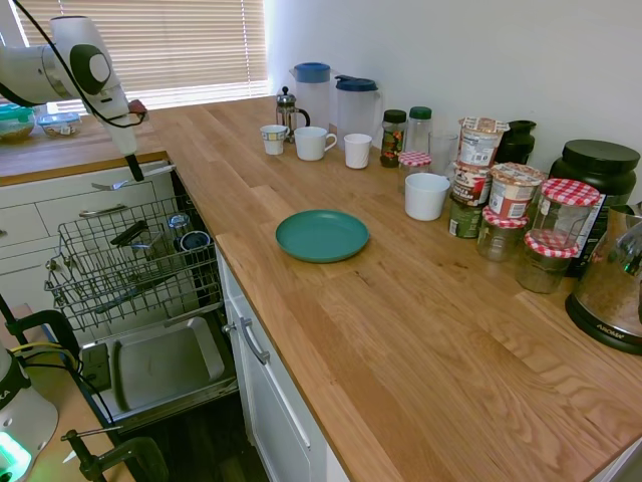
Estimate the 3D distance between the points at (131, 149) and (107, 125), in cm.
6.4
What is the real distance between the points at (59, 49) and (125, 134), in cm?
18.0
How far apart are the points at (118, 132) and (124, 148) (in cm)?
3.4
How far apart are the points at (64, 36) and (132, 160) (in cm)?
28.3
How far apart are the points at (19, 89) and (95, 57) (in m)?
0.143
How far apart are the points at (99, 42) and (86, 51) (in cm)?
8.9
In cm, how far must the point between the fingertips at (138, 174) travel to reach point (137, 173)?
1.3
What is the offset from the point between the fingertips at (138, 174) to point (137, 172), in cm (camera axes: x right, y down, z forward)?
0.4, -0.2, -1.4
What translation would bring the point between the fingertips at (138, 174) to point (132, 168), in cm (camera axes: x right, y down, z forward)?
-0.2, -1.0, -2.8
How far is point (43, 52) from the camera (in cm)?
68.4
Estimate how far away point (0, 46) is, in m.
0.667
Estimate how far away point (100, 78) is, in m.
0.737
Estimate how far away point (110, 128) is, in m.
0.799
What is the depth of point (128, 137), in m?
0.821
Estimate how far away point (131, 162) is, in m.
0.927
